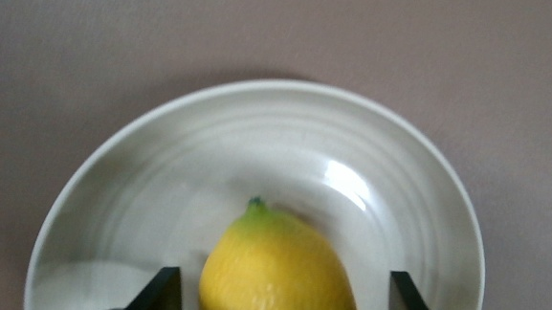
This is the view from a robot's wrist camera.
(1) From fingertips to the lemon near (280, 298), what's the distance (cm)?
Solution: 4.6 centimeters
